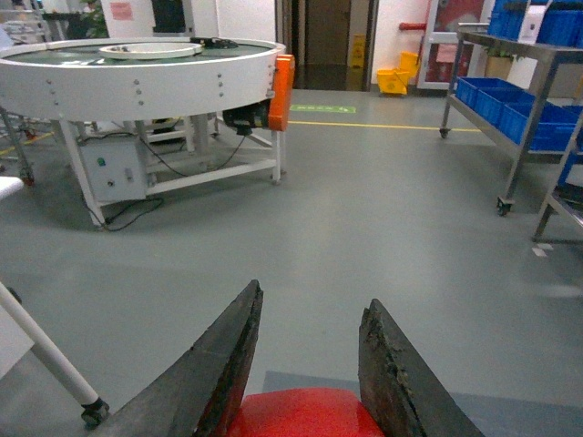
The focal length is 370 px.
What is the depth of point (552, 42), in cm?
209.5
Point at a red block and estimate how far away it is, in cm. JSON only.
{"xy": [301, 414], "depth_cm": 7.3}
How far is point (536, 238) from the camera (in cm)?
188.2
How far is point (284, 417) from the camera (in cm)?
7.5
